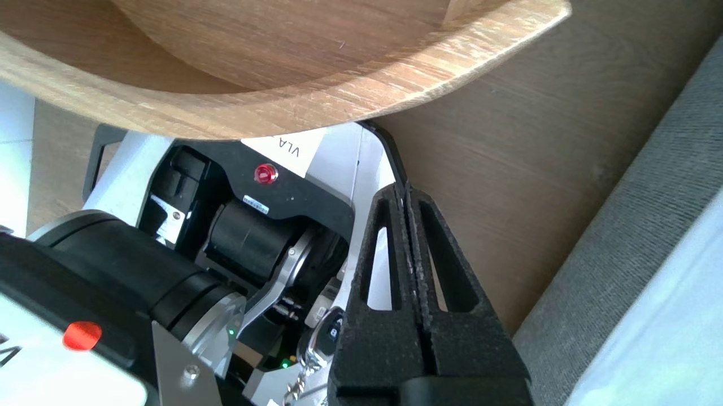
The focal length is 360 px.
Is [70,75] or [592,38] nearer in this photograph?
[70,75]

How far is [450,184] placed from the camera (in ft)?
2.451

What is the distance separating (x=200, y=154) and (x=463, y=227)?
517 millimetres

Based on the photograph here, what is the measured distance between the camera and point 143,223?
23.71 inches

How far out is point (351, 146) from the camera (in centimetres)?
48.7

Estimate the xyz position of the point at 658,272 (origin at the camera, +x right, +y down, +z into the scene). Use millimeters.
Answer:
(302, 70, 368)

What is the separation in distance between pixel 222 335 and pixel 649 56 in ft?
2.502

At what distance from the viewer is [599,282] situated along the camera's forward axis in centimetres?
47.4

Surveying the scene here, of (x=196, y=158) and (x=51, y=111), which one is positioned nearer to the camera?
(x=196, y=158)

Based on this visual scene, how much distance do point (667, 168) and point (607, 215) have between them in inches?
4.27

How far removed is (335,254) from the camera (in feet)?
2.006

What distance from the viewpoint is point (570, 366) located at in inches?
17.47

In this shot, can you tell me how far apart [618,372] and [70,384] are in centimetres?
46.1

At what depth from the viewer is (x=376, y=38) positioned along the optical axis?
209 mm

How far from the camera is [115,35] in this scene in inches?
8.46

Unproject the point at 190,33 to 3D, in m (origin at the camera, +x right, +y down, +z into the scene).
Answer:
(-0.112, -0.111, 0.235)

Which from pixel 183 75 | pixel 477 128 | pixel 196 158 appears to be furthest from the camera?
pixel 477 128

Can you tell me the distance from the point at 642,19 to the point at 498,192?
0.365m

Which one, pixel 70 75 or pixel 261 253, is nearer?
pixel 70 75

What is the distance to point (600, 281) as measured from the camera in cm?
47.2

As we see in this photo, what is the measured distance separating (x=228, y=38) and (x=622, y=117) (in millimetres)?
674

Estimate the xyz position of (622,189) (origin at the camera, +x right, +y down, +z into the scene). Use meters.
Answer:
(0.377, -0.020, 0.524)

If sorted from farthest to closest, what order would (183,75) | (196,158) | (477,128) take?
1. (477,128)
2. (196,158)
3. (183,75)
